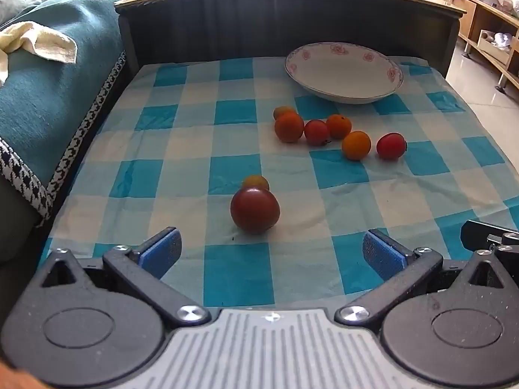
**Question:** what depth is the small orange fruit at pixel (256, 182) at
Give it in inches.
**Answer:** 9.7 in

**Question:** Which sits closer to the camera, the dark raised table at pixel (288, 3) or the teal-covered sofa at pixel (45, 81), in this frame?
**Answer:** the teal-covered sofa

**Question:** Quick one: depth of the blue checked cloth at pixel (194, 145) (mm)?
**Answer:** 312 mm

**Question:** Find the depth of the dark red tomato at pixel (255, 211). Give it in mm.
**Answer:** 214 mm

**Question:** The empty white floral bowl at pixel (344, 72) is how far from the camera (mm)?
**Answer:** 410 mm

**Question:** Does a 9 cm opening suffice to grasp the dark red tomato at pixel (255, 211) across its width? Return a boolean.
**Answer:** true

